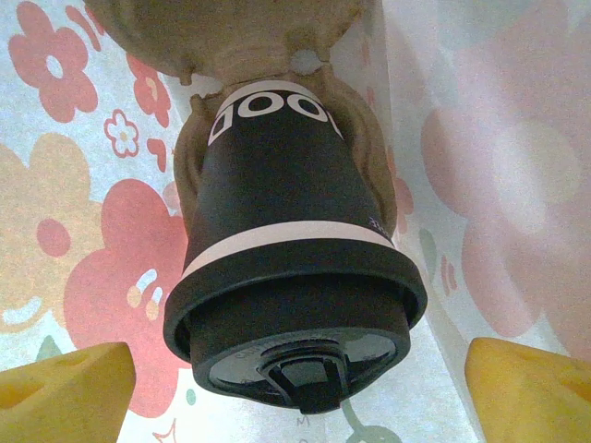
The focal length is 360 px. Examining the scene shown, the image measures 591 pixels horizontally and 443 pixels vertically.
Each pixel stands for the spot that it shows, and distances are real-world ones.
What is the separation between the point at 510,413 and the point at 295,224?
2.45 inches

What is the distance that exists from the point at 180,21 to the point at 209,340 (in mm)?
131

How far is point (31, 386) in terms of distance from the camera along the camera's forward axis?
0.071 meters

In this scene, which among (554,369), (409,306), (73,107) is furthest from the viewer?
(73,107)

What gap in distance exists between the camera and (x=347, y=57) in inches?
7.47

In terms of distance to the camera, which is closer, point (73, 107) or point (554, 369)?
point (554, 369)

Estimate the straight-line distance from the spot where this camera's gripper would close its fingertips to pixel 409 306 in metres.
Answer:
0.032

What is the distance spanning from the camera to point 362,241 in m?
0.085

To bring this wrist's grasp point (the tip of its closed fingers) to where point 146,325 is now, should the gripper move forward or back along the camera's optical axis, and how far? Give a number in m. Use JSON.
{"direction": "forward", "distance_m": 0.050}

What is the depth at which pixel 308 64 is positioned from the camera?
6.52 inches

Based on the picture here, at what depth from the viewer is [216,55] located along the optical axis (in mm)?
162

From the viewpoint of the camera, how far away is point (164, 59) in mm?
160

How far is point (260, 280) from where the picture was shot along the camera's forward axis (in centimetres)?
7.6

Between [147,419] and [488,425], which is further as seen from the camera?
[147,419]

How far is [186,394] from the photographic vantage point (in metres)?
0.156

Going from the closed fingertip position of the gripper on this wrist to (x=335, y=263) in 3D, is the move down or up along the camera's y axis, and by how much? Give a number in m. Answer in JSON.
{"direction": "up", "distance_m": 0.026}

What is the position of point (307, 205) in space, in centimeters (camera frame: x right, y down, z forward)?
(0.3, -0.4, 9.0)

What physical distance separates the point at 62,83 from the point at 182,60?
0.056m

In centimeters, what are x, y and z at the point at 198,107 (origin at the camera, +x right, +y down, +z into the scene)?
(-4.4, -5.1, 16.1)

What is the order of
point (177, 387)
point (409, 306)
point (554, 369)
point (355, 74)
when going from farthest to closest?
point (355, 74) → point (177, 387) → point (409, 306) → point (554, 369)

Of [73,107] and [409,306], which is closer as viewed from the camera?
[409,306]

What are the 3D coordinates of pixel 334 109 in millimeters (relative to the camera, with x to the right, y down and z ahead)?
(17, -49, 157)

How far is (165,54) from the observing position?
6.22 inches

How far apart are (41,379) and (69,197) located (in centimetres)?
6.3

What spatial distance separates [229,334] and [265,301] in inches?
0.42

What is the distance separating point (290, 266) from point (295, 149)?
0.044 m

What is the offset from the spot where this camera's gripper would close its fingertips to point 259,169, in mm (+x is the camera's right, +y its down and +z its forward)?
(-12, -50, 8)
